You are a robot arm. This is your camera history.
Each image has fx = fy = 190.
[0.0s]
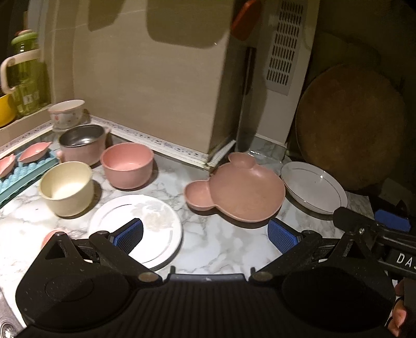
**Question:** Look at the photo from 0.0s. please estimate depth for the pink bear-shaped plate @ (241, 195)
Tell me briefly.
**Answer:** It's 41.0cm away.

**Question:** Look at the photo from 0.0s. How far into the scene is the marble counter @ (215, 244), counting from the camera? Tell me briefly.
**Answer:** Depth: 30.4cm.

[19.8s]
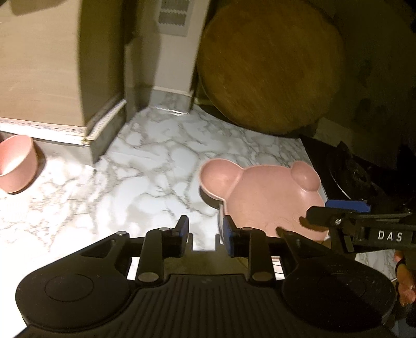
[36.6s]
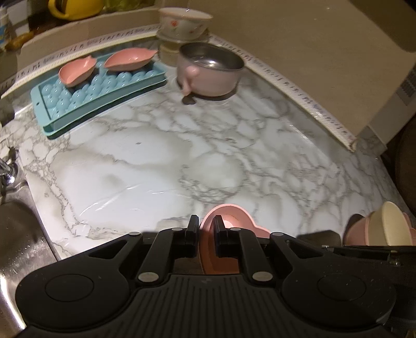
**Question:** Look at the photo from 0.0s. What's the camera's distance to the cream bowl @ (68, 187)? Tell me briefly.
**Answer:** It's about 33.9cm away.

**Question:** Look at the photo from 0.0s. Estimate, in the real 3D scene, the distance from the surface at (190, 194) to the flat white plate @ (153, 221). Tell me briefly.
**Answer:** Somewhere around 8.4cm.

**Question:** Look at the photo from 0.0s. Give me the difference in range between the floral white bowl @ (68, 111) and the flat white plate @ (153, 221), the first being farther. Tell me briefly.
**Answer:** 6.6cm behind.

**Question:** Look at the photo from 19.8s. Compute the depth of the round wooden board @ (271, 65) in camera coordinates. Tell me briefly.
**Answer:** Estimated at 37.2cm.

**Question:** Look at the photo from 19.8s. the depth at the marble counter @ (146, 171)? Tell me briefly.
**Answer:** Somewhere near 32.7cm.

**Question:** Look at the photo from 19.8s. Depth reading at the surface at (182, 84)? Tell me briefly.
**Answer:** It's roughly 44.6cm from the lens.

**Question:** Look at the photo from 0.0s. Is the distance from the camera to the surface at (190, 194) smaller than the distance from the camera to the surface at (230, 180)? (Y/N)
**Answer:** Y

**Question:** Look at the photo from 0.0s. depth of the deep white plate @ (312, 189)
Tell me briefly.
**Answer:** Close to 47.1cm.

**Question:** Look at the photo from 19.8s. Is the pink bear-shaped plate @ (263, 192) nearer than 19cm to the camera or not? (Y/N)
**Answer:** N

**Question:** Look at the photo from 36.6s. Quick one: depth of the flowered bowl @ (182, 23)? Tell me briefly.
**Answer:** Approximately 28.3cm.

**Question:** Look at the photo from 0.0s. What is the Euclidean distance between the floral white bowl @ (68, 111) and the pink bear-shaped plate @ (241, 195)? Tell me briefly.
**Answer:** Best guess: 47.4cm.

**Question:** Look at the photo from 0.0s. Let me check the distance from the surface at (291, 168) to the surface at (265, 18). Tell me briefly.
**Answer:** My estimate is 42.8cm.

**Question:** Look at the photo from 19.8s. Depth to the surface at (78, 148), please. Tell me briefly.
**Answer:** I'd estimate 27.2cm.

